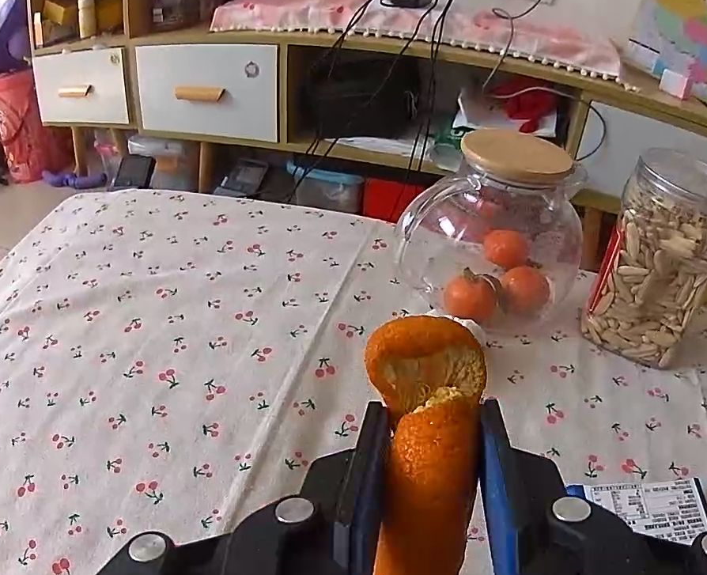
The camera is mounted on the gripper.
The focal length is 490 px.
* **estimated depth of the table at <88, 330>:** 351 millimeters
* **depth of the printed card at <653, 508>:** 220 millimeters
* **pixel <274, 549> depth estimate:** 69 millimeters
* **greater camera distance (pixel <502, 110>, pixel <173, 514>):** Pixel <502, 110>
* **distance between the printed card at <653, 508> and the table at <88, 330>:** 417 millimeters
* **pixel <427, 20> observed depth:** 765 millimeters
